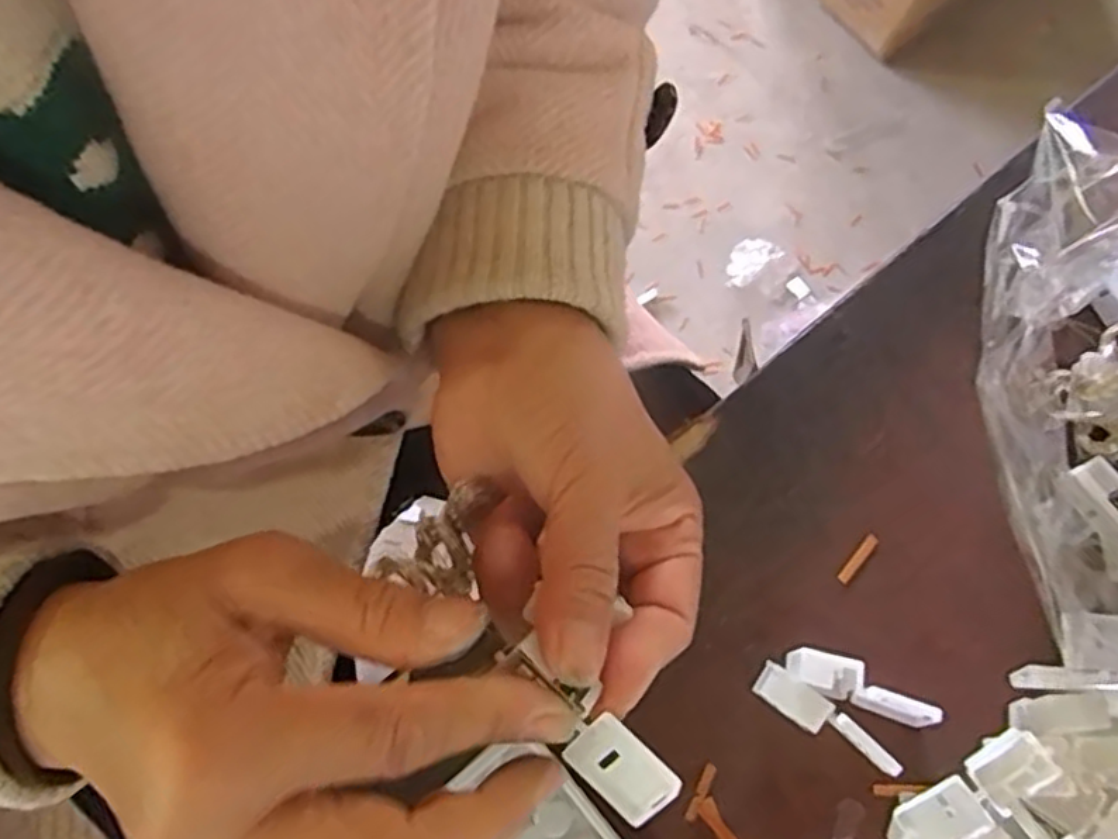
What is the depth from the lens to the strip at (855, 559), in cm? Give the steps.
Edge pixels: (875, 536), (840, 583)
Actual span parallel to the image plane ≈ 2.3 cm
Span in pixels = sqrt((875 - 840)^2 + (583 - 536)^2) = 59 px
Focal length ≈ 860 px
Depth = focal length * actual span / span in pixels = 860 * 2.3 / 59 = 33.5 cm
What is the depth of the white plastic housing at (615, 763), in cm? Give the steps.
Edge pixels: (580, 728), (664, 809)
Actual span parallel to the image plane ≈ 3.1 cm
Span in pixels = sqrt((664 - 580)^2 + (809 - 728)^2) = 117 px
Depth = focal length * actual span / span in pixels = 860 * 3.1 / 117 = 22.8 cm
